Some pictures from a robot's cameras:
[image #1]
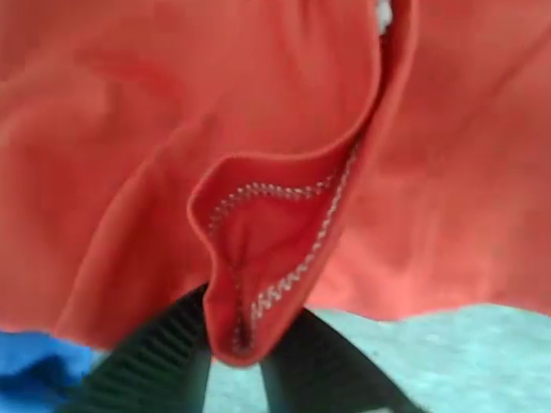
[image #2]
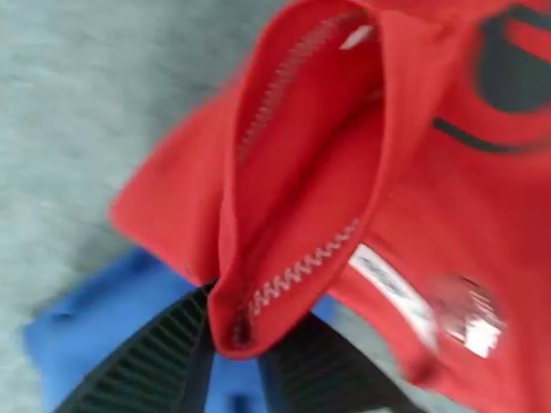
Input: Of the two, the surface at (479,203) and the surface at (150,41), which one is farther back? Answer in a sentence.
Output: Given the surface at (479,203) and the surface at (150,41), the farther one from the lens is the surface at (150,41).
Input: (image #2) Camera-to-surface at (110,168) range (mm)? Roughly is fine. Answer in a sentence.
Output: Along the camera's viewing axis, the surface at (110,168) is 220 mm out.
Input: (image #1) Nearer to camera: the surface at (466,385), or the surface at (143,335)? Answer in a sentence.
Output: Between the surface at (466,385) and the surface at (143,335), the lens is nearest to the surface at (143,335).
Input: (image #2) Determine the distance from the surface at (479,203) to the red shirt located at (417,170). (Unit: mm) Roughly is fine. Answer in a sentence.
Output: distance from the surface at (479,203) to the red shirt located at (417,170) is roughly 25 mm
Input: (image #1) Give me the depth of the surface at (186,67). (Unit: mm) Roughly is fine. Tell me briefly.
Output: The surface at (186,67) sits 146 mm from the camera.
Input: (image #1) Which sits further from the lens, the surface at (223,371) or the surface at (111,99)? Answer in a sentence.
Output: For the surface at (111,99) versus the surface at (223,371), the deeper object is the surface at (223,371).
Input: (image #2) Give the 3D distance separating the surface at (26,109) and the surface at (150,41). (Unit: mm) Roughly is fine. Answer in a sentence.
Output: Between the surface at (26,109) and the surface at (150,41), the distance is 76 mm.
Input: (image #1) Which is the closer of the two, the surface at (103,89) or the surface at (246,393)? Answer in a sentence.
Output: In the depth comparison of the surface at (103,89) and the surface at (246,393), the closer one is the surface at (103,89).
